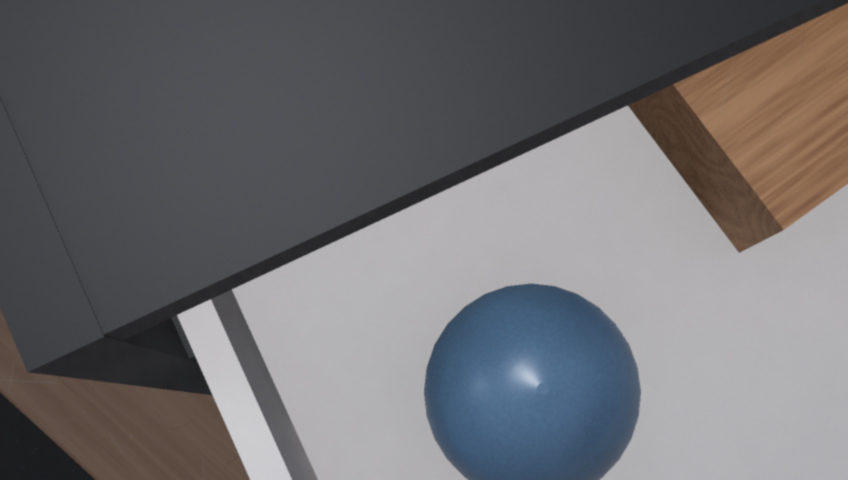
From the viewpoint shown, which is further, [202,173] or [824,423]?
[824,423]

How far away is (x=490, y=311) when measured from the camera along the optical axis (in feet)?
0.906

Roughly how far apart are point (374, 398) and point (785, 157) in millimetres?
120

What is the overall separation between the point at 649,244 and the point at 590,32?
95mm

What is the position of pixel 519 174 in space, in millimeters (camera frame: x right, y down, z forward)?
(26, -18, 323)

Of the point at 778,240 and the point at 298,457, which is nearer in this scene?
the point at 298,457

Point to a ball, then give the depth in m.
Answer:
(532, 387), 0.263 m

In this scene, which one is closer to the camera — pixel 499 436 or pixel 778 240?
pixel 499 436

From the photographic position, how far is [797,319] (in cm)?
31.8

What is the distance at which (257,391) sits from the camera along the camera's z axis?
26.8 centimetres

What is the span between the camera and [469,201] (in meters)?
0.322

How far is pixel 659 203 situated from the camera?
1.057 ft

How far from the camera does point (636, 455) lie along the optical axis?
312 mm

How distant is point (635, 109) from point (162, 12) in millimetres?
137

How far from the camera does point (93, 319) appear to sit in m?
0.230

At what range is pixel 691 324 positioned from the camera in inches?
12.50

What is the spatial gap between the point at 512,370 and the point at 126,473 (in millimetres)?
466

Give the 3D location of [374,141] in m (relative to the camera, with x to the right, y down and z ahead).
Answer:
(-0.010, -0.019, 0.236)
